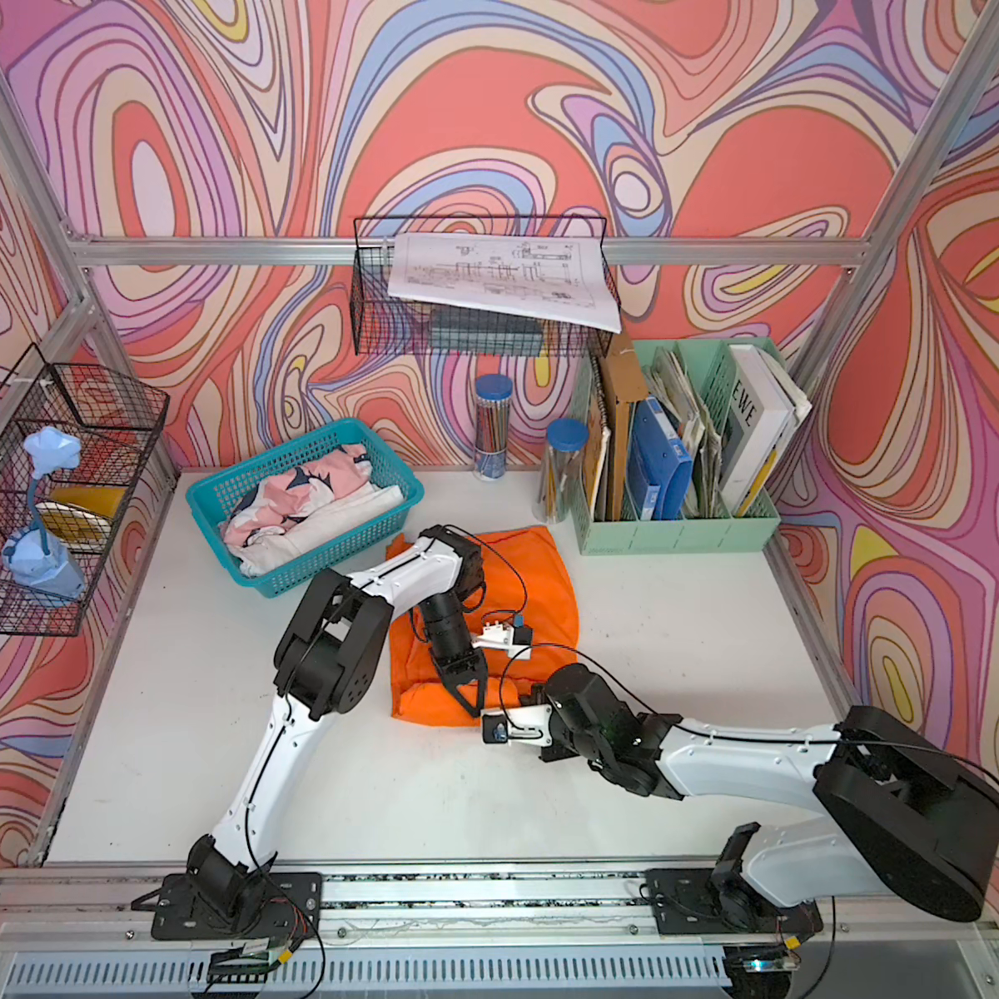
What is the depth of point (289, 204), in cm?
88.5
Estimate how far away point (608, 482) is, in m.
0.972
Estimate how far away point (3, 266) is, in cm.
79.3
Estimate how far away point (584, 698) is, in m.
0.675
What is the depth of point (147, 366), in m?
1.072
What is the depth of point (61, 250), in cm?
88.3
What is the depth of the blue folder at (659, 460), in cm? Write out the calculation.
Opposite edges: (659, 398), (659, 521)
Actual size: about 20.3 cm
Size in pixels = 521 - 398 = 123 px
Focal length: about 610 px
Depth = focal length * actual size / size in pixels = 610 * 20.3 / 123 = 100.7 cm
